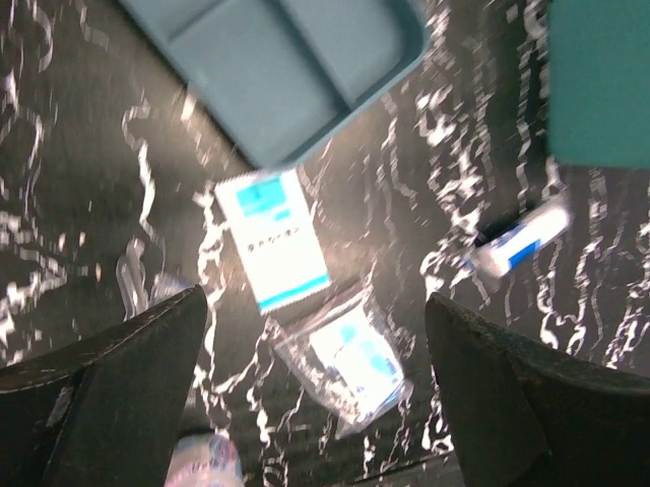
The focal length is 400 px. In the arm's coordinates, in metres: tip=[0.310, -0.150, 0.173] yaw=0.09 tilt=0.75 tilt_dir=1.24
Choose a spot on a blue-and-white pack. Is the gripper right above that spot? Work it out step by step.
Blue-and-white pack: at (265, 208)
Where the gripper would land: (242, 233)
Error right in the picture ≈ 0.017 m
Error up in the picture ≈ 0.019 m
Picture right, in the arm's axes = (cos(yaw), sin(yaw)) = (cos(0.09), sin(0.09)) = (0.996, 0.090)
Picture up, in the arm's axes = (-sin(yaw), cos(yaw)) = (-0.090, 0.996)
Move = error right × picture right + error up × picture up = 0.017 × (0.996, 0.090) + 0.019 × (-0.090, 0.996) = (0.015, 0.020) m
Target = tip + move = (0.310, -0.150) + (0.015, 0.020) = (0.325, -0.130) m
Distance to move = √(0.015² + 0.020²) = 0.025 m
Lined up (within 0.02 m)? 0.025 ≥ 0.02, so no
